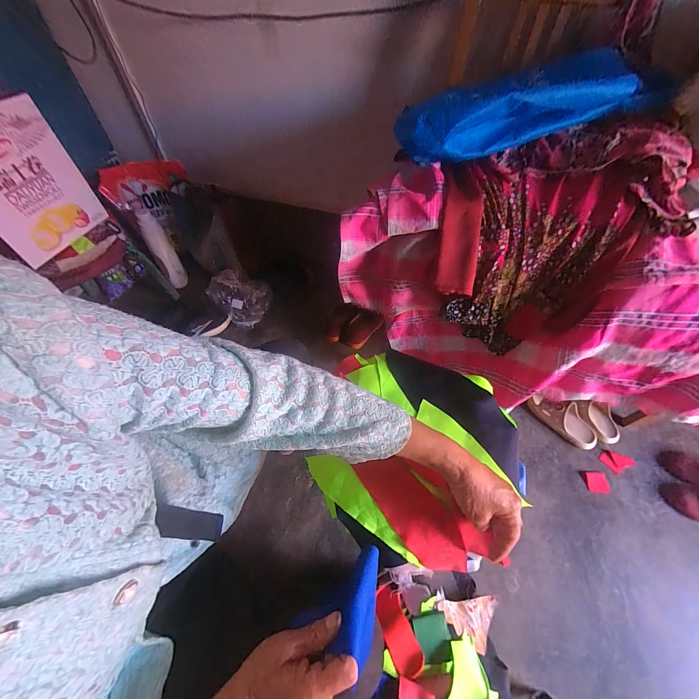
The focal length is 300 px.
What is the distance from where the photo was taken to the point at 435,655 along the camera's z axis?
1.838 ft

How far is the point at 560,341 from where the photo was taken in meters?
0.571

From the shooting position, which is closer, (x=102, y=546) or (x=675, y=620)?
(x=102, y=546)

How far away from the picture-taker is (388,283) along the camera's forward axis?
0.635 meters

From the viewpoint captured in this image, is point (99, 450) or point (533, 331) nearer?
point (99, 450)

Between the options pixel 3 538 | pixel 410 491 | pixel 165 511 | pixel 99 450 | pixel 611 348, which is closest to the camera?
pixel 3 538

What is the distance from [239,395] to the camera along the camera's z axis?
0.877 ft

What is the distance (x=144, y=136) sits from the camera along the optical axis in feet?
3.866

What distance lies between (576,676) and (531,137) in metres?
1.099

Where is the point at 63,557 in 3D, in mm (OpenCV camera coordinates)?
(-195, 142, 204)

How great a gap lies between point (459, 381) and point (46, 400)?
49.7 cm

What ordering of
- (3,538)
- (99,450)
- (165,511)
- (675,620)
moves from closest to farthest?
1. (3,538)
2. (99,450)
3. (165,511)
4. (675,620)

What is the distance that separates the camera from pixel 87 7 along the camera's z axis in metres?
0.852

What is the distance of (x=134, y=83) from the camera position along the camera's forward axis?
100.4 cm

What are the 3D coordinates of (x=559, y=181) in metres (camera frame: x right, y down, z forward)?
(0.367, -0.292, 0.521)

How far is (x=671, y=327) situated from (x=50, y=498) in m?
0.781

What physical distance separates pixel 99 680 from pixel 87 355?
25.7 cm

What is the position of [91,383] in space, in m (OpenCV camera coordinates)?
(-0.156, 0.021, 0.181)

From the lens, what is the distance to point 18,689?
0.172 m

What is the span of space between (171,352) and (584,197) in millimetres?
651

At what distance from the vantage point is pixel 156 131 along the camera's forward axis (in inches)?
45.28

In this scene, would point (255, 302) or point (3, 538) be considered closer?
point (3, 538)

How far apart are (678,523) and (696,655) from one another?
28.1 centimetres
